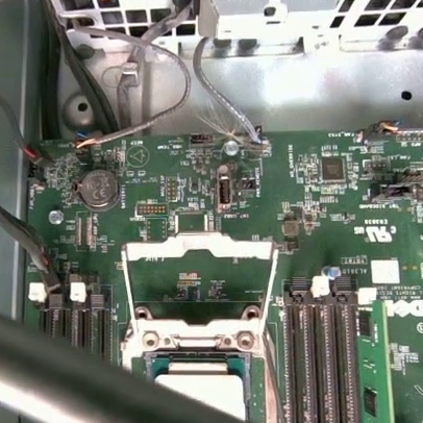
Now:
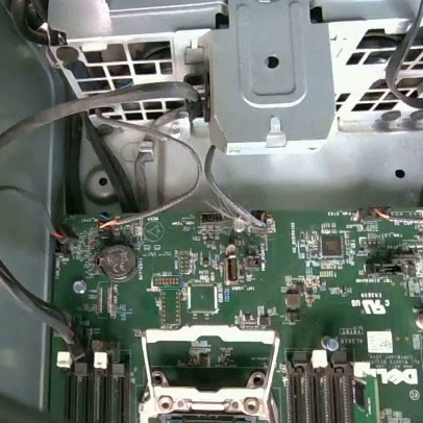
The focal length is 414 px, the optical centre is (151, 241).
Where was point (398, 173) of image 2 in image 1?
[404, 95]
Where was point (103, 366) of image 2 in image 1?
[81, 298]
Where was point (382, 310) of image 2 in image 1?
[388, 238]
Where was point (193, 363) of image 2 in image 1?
[181, 297]
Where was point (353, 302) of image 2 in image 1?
[356, 229]
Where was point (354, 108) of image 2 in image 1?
[358, 23]
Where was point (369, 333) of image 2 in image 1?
[373, 263]
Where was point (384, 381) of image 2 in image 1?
[390, 314]
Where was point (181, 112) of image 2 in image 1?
[168, 21]
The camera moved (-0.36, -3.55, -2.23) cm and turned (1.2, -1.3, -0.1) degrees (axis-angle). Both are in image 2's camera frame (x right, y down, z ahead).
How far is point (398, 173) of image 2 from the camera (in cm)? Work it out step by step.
Same point in image 1: (404, 95)
Lens distortion: small
Corrected for the turn = (404, 95) rotated by (-1.2, 1.3, 0.1) degrees = (415, 103)
Shift in y = 103 − 173 = -70 px
Pixels from centre = 103 − 241 = -138 px
Depth = (focal length × move down − pixels from centre × move ahead) ÷ shift = (414 × (-3.55) − (-138) × (-2.23)) ÷ (-70) = (-1469.7 − 307.74) ÷ (-70) = -1777.44 ÷ (-70) = 25.4 cm
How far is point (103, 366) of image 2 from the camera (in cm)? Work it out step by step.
Same point in image 1: (81, 298)
Lens distortion: small
Corrected for the turn = (81, 298) rotated by (-1.2, 1.3, 0.1) degrees = (90, 307)
Shift in y = 307 − 366 = -59 px
Pixels from centre = 307 − 241 = 66 px
Depth = (focal length × move down − pixels from centre × move ahead) ÷ shift = (414 × (-3.55) − 66 × (-2.23)) ÷ (-59) = (-1469.7 − (-147.18)) ÷ (-59) = -1322.52 ÷ (-59) = 22.4 cm
